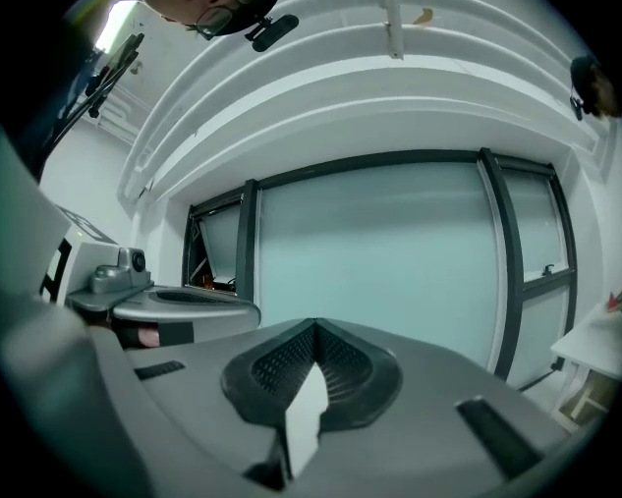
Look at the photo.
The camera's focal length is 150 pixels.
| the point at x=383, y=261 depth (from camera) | 759 mm |
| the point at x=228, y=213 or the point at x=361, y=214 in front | the point at x=361, y=214 |
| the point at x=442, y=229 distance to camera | 655 mm |
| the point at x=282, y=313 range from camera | 927 mm |
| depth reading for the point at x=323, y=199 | 910 mm |
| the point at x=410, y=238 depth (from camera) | 719 mm |
